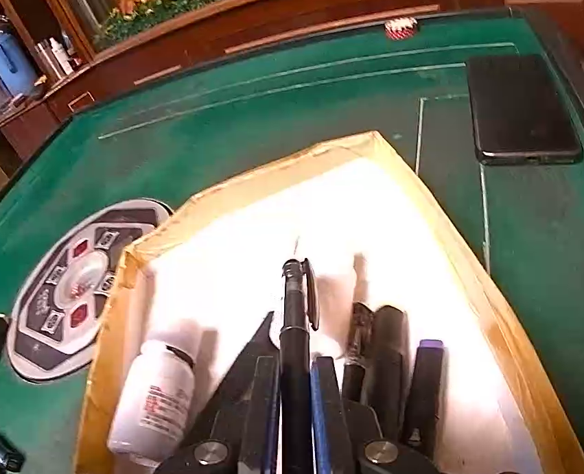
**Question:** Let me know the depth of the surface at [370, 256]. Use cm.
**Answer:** I'd say 21.3 cm.

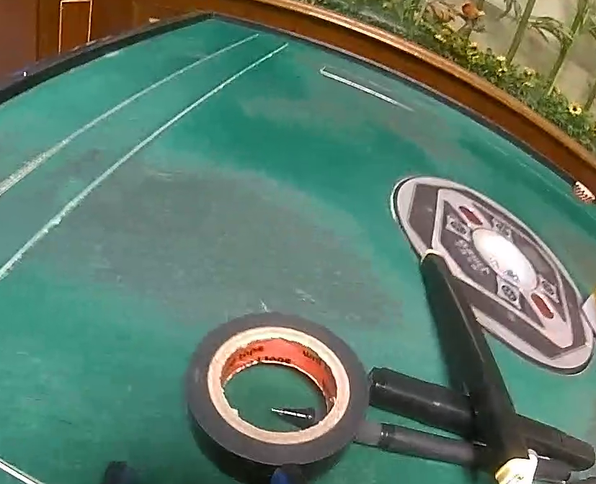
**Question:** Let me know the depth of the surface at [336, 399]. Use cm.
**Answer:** I'd say 13.9 cm.

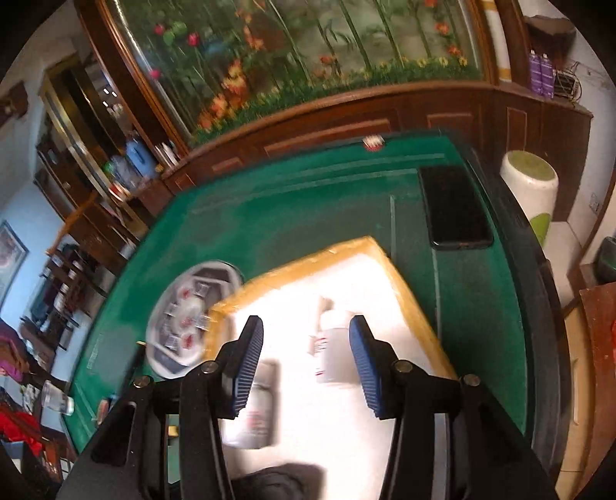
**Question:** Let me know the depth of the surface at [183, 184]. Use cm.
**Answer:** I'd say 139.9 cm.

